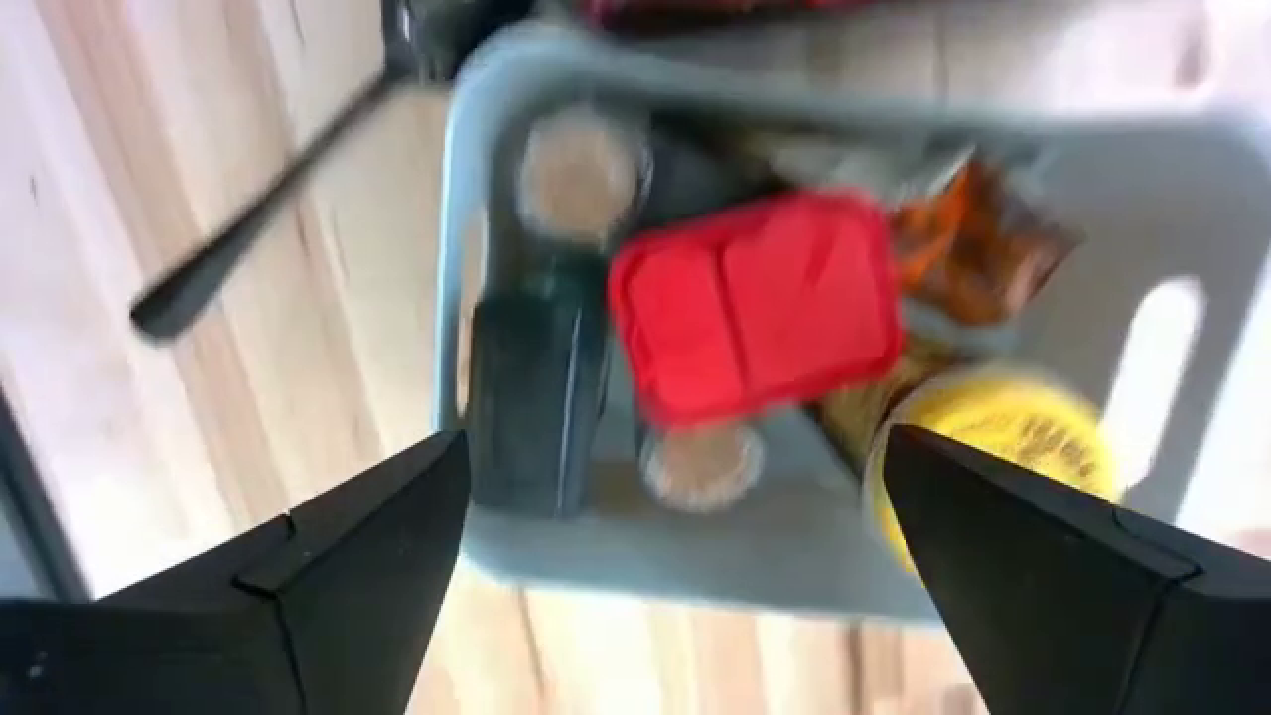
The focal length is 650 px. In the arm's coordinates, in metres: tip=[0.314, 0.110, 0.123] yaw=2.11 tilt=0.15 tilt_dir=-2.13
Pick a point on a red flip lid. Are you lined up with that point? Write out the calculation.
Red flip lid: pixel (751, 288)
Going straight down, the gripper lands at: (688, 387)
Offset right in the image ≈ 0.014 m
Offset up in the image ≈ 0.023 m
Image right, in the arm's axes = (cos(yaw), sin(yaw)) = (cos(2.11), sin(2.11)) = (-0.513, 0.858)
Image up, in the arm's axes = (-sin(yaw), cos(yaw)) = (-0.858, -0.513)
Move = offset right × image right + offset up × image up = 0.014 × (-0.513, 0.858) + 0.023 × (-0.858, -0.513) = (-0.027, 0.000) m
Target = tip + move = (0.314, 0.110) + (-0.027, 0.000) = (0.287, 0.110) m
Distance to move = √((-0.027)² + 0.000²) = 0.027 m
Lined up (within 0.02 m)? 0.027 ≥ 0.02, so no
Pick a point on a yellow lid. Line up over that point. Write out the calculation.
Yellow lid: pixel (1007, 414)
Going straight down, the gripper lands at: (688, 387)
Offset right in the image ≈ 0.064 m
Offset up in the image ≈ 0.001 m
Image right, in the arm's axes = (cos(yaw), sin(yaw)) = (cos(2.11), sin(2.11)) = (-0.513, 0.858)
Image up, in the arm's axes = (-sin(yaw), cos(yaw)) = (-0.858, -0.513)
Move = offset right × image right + offset up × image up = 0.064 × (-0.513, 0.858) + 0.001 × (-0.858, -0.513) = (-0.034, 0.054) m
Target = tip + move = (0.314, 0.110) + (-0.034, 0.054) = (0.280, 0.164) m
Distance to move = √((-0.034)² + 0.054²) = 0.064 m
Lined up already (within 0.02 m)? 0.064 ≥ 0.02, so no
